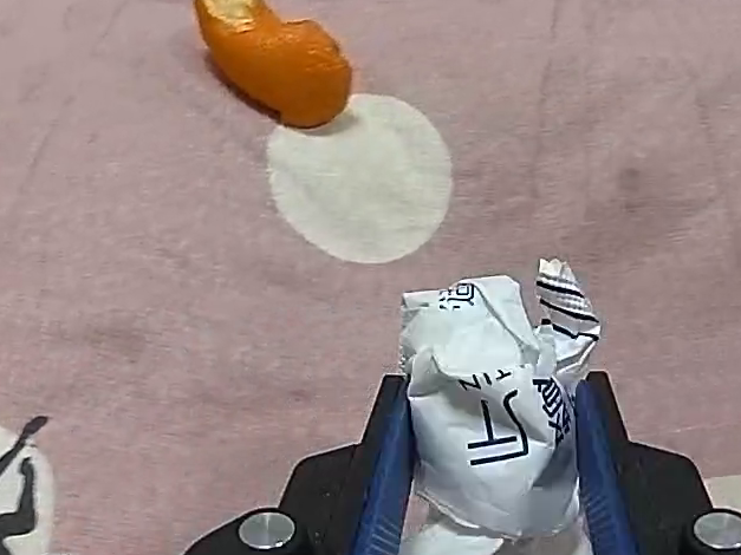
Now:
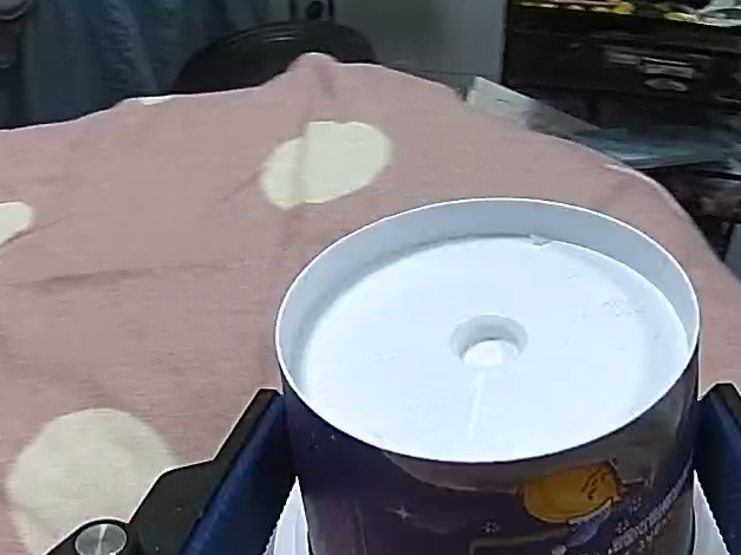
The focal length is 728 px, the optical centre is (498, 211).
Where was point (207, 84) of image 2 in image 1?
out of view
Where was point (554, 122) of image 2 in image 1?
hidden
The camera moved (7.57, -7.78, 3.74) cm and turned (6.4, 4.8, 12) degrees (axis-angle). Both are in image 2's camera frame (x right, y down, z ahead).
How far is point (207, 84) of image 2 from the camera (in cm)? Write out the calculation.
Match in image 1: out of view, so can't triangulate
Estimated depth ~ 102.5 cm
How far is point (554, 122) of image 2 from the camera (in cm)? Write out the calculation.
Match in image 1: hidden, so can't triangulate
Estimated depth ~ 83.1 cm
